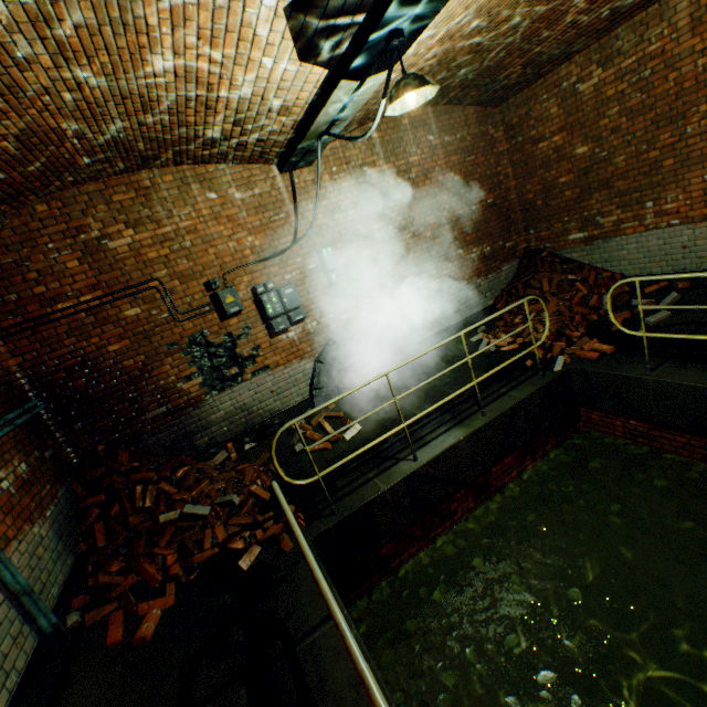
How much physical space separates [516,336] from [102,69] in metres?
6.91

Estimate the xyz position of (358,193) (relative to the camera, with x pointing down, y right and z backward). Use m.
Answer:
(-2.82, 0.09, -6.25)

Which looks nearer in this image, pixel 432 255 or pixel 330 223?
pixel 330 223

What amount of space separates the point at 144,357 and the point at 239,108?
11.5ft

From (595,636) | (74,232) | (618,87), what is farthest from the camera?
(595,636)

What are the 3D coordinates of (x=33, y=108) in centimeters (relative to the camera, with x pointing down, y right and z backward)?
(-205, -268, -296)

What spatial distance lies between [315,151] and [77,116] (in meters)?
2.86

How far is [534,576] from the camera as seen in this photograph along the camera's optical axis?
589 cm

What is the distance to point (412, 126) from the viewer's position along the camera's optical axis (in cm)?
655

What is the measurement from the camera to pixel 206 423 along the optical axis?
561cm

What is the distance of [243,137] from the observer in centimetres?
454

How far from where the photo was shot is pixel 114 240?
485 centimetres

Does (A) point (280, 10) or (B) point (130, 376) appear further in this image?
(B) point (130, 376)

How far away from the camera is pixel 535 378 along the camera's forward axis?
18.4ft

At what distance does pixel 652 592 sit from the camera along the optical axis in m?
6.08

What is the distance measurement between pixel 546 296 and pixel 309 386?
5005 mm

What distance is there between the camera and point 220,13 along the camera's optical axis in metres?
2.56

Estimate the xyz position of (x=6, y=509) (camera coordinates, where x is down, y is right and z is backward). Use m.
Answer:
(1.47, -3.27, -3.32)

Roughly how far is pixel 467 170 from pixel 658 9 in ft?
10.3

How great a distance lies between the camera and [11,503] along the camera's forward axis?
3432 millimetres

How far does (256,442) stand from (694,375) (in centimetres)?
610

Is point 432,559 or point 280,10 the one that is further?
point 432,559

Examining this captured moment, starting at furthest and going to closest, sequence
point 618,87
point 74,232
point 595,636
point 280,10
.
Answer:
point 595,636, point 618,87, point 74,232, point 280,10
